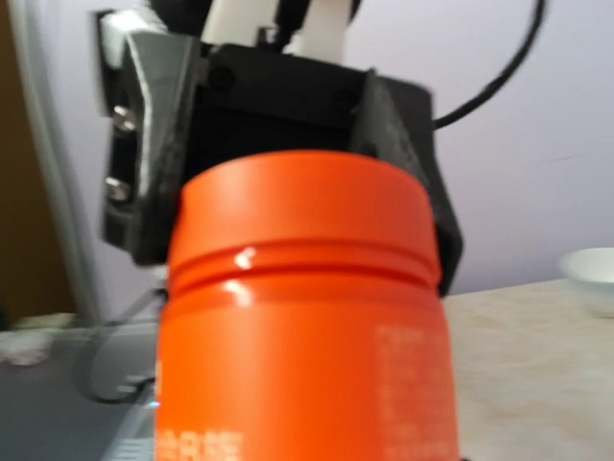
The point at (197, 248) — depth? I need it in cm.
~7.8 cm
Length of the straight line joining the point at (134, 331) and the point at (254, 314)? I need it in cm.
~75.0 cm
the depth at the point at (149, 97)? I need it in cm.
~10.2 cm
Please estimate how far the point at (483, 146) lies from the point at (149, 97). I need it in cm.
~67.7 cm
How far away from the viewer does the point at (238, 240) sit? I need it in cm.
~7.5 cm
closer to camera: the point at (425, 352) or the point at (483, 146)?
the point at (425, 352)
